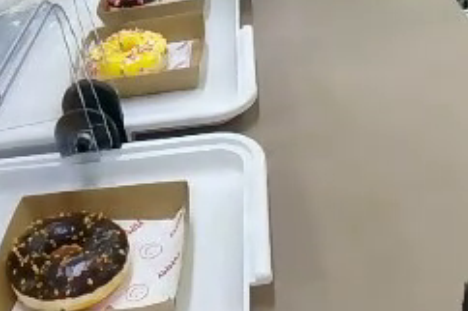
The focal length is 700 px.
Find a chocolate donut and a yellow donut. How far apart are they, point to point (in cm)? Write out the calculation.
Chocolate donut: at (68, 261), depth ≈ 49.2 cm
Yellow donut: at (128, 51), depth ≈ 76.0 cm
Offset across the image ≈ 17.4 cm
Depth offset = 76.0 − 49.2 = 26.8 cm
Straight-line distance = √(offset across the image² + depth offset²) = √(17.4² + 26.8²) = 32.0 cm
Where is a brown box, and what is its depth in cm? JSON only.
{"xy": [155, 199], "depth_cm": 55.1}
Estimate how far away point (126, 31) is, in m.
0.807
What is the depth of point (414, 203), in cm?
53.4
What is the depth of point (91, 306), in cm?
46.4
